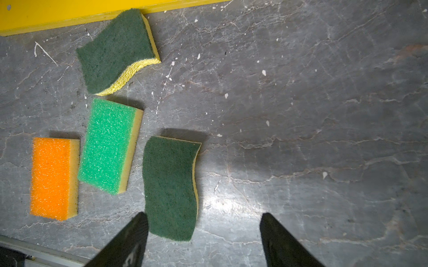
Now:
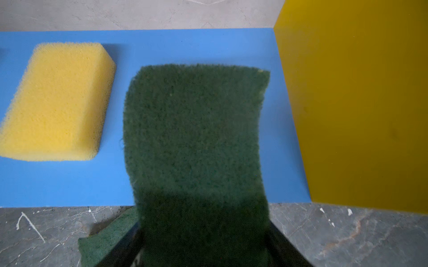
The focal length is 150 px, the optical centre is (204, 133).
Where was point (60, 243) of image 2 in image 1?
[69, 66]
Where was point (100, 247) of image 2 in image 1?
[95, 54]
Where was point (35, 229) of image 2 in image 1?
[48, 55]
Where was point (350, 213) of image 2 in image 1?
out of view
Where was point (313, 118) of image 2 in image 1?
out of view
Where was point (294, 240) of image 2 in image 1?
[344, 46]
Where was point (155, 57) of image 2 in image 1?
out of view
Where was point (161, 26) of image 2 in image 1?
out of view
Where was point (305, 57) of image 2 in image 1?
out of view
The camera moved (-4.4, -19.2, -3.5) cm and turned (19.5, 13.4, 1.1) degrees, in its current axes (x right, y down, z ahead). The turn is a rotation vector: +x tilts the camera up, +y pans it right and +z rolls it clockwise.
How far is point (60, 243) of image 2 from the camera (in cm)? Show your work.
Match in image 1: (69, 66)
Lens distortion: small, but non-square pixels can throw off triangulation
Estimated depth ~ 24.7 cm
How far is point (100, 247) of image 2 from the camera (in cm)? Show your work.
Match in image 1: (95, 54)
Lens distortion: small, but non-square pixels can throw off triangulation
Estimated depth ~ 22.6 cm
